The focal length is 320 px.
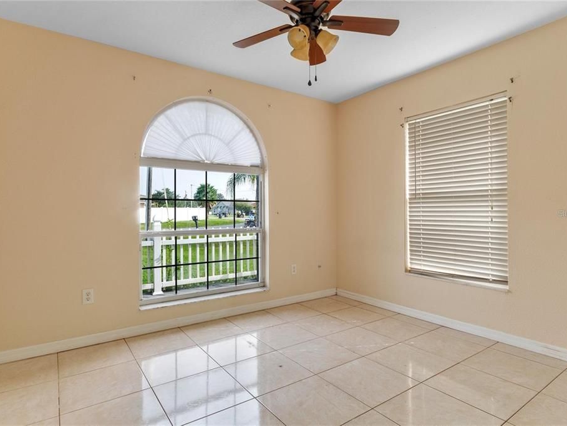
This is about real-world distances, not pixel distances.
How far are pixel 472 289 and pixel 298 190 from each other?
6.95ft

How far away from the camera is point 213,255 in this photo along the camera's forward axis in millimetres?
3604

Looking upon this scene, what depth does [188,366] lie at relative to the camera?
7.74 ft

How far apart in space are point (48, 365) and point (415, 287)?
3.36 meters

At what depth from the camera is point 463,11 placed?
2.37 meters

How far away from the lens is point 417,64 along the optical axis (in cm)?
324

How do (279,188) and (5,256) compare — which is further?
(279,188)

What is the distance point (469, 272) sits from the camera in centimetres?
309

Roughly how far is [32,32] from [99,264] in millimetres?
1900

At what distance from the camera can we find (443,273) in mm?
3311

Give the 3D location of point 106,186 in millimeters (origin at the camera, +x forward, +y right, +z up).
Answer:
(2811, -1548, 232)

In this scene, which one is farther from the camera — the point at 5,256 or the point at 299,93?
the point at 299,93

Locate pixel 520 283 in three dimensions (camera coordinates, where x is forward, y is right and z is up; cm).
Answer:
(272, 195, -58)

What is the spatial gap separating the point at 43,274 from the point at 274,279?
2.25m

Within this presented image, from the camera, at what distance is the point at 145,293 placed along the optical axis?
10.4ft

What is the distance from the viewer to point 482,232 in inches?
118

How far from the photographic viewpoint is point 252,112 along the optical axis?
368 cm

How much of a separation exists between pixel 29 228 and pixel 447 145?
12.3 ft

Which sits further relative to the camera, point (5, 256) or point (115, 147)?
point (115, 147)

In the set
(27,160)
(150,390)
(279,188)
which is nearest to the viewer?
(150,390)

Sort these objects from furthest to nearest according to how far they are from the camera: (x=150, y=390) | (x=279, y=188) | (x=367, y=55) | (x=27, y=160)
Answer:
(x=279, y=188) → (x=367, y=55) → (x=27, y=160) → (x=150, y=390)

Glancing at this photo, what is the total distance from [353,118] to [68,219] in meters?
3.35

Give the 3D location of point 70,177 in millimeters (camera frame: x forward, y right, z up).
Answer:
(2642, -1758, 296)
